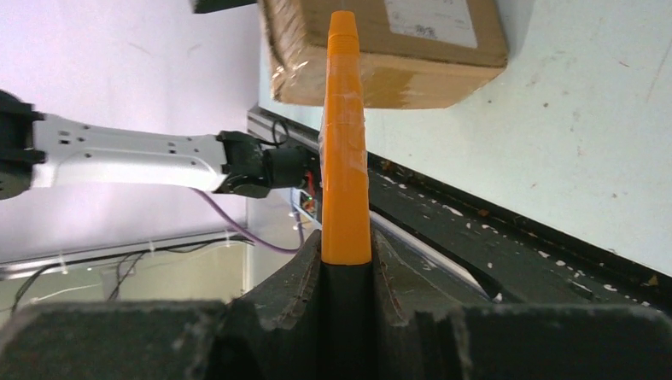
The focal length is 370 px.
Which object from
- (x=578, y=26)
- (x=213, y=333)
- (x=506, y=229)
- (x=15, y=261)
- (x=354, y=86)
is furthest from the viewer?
(x=15, y=261)

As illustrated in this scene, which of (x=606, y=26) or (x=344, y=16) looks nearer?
(x=344, y=16)

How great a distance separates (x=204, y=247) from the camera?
86.3 centimetres

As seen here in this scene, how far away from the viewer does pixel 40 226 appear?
27.90 inches

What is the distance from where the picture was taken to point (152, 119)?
74.9 centimetres

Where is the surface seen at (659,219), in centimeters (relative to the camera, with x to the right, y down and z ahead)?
(19.0, 1.8, 20.7)

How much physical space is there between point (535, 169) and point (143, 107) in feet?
2.355

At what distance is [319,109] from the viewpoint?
0.553 m

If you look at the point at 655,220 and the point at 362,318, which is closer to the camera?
the point at 362,318

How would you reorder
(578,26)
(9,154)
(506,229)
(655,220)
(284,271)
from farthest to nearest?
(9,154) → (506,229) → (578,26) → (655,220) → (284,271)

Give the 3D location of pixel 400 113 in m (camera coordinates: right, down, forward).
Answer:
(0.070, -0.083, 0.396)

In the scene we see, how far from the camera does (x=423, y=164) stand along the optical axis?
0.370 meters

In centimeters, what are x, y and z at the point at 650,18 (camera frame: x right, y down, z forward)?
(18.0, -9.9, 20.4)

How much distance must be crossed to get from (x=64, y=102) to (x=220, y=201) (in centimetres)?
34.6

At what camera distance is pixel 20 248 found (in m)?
0.705

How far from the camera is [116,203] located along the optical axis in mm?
761

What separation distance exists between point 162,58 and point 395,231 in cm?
59.1

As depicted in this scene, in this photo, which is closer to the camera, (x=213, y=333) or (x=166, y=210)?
(x=213, y=333)

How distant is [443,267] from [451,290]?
2.3 centimetres

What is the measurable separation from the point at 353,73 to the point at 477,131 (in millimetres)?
212

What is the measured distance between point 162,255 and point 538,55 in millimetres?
807

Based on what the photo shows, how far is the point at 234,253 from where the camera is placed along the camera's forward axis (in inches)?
35.89

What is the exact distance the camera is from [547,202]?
26.4cm
